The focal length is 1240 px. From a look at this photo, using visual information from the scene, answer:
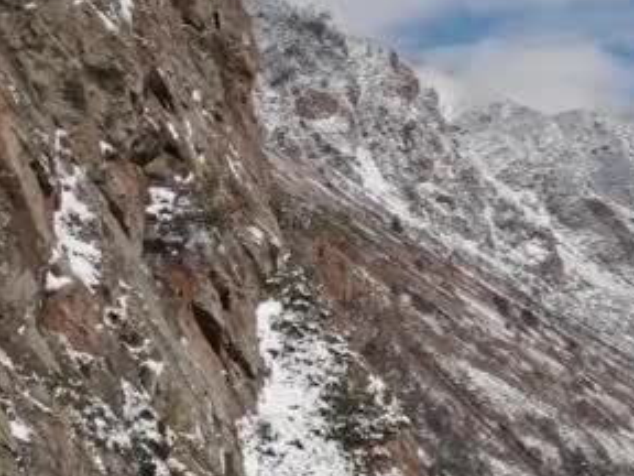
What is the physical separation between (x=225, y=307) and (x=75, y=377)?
1023 cm

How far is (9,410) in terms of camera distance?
21189 mm

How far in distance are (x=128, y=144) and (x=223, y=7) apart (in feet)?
65.6

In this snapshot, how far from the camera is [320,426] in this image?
35.0 metres

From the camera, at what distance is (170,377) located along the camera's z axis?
28508 millimetres

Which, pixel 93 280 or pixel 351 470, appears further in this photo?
pixel 351 470

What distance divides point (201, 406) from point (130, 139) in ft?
26.4

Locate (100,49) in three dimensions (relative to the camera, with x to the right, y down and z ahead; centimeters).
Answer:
(-576, -500, 3276)

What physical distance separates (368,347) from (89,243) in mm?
33934

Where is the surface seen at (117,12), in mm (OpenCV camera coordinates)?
(-5747, -6505, 35547)

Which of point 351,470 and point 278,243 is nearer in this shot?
point 351,470

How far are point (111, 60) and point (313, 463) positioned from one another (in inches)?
469

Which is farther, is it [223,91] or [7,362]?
[223,91]

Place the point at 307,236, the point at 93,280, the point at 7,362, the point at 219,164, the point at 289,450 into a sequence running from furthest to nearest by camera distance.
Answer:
the point at 307,236 → the point at 219,164 → the point at 289,450 → the point at 93,280 → the point at 7,362

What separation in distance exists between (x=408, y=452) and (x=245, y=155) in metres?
13.8

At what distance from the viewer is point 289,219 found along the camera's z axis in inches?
2154

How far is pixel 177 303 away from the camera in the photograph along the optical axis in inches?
1292

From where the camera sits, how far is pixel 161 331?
1160 inches

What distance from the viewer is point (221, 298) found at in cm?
3493

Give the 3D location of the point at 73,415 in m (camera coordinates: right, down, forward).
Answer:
(-4.69, 3.41, 23.83)

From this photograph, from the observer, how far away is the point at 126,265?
1154 inches

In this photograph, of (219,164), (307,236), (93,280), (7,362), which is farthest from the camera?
(307,236)

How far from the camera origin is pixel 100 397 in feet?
82.7
